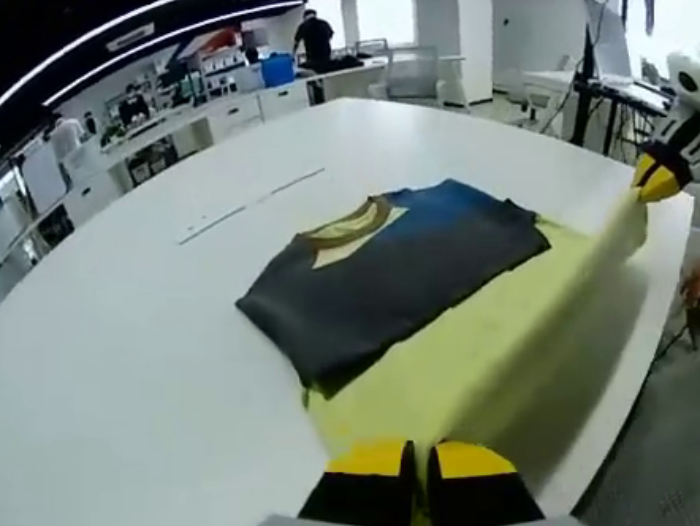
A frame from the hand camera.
camera-to-spot at pixel 244,41 distance:
4394 millimetres
camera-to-spot at pixel 618,64 distance:
564 millimetres
extra camera distance the spot at pixel 501,246 compared to the spot at pixel 627,480:
217 millimetres
nearer item, the folded dark shirt near 393,257 vs the spot at pixel 327,205:
The folded dark shirt near 393,257
the spot at pixel 460,159 distance to camera:
559 millimetres
distance from camera to the spot at pixel 426,271:
330 millimetres
distance between the folded dark shirt near 393,257 and the spot at pixel 244,41:
5728 millimetres
